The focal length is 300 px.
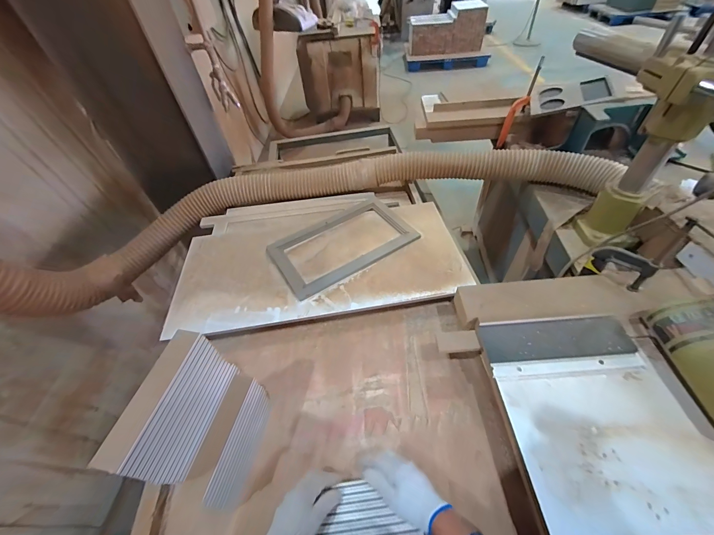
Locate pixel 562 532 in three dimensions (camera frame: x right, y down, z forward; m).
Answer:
(0.305, 0.393, 0.445)

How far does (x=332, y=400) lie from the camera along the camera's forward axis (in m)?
0.696

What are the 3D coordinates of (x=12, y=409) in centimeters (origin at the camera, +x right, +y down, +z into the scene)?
(-101.6, 41.9, 88.6)

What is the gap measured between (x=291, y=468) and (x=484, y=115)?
141.0 centimetres

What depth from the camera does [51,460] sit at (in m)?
0.941

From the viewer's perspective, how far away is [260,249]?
3.171ft

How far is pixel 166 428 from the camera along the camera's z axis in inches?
17.85

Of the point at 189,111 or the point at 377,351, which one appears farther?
the point at 189,111

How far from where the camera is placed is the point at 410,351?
0.769 meters

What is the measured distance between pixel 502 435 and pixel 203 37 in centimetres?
160.4

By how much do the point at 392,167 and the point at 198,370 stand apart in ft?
3.181

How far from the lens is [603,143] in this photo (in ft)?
3.851

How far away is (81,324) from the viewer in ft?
3.520

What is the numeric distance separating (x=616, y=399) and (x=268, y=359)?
741 mm

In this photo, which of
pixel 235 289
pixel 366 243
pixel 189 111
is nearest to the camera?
pixel 235 289

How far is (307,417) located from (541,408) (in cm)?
47.7

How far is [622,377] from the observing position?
582mm

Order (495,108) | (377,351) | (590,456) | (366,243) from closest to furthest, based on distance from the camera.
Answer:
1. (590,456)
2. (377,351)
3. (366,243)
4. (495,108)

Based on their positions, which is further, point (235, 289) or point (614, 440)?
point (235, 289)

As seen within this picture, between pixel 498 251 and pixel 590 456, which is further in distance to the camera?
pixel 498 251

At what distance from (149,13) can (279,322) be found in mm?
1041

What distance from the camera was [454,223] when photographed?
2.406m

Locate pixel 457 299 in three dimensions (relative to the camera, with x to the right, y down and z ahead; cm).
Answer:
(23.6, 7.4, 70.6)
